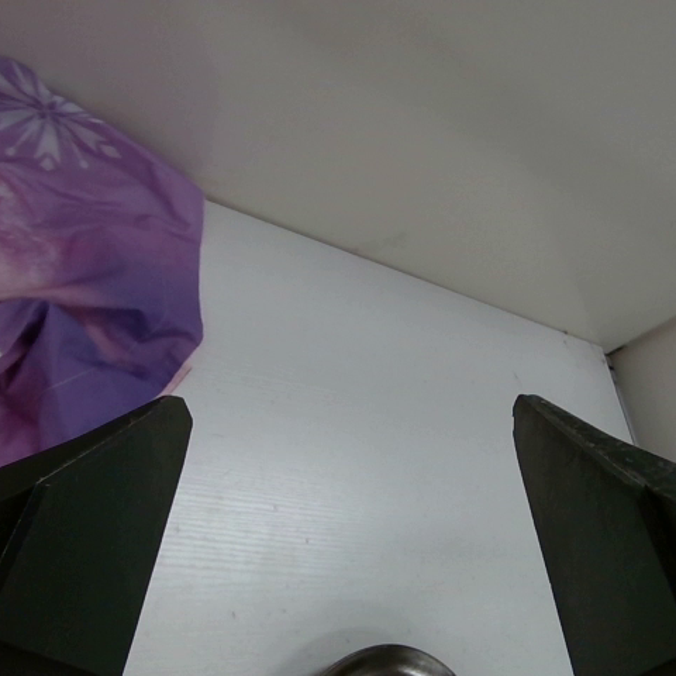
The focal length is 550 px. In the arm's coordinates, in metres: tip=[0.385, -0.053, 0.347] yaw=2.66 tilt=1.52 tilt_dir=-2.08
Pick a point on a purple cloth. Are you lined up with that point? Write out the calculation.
Purple cloth: pixel (57, 233)
Going straight down, the gripper lands at: (93, 604)
Gap right in the picture ≈ -0.110 m
Gap up in the picture ≈ 0.275 m
Picture right, in the arm's axes = (cos(yaw), sin(yaw)) = (cos(2.66), sin(2.66)) = (-0.886, 0.463)
Picture up, in the arm's axes = (-sin(yaw), cos(yaw)) = (-0.463, -0.886)
Move = gap right × picture right + gap up × picture up = -0.110 × (-0.886, 0.463) + 0.275 × (-0.463, -0.886) = (-0.030, -0.295) m
New position = tip + move = (0.385, -0.053) + (-0.030, -0.295) = (0.355, -0.348) m
Distance to move = √((-0.030)² + (-0.295)²) = 0.297 m
Lined up (within 0.02 m)? 0.297 ≥ 0.02, so no
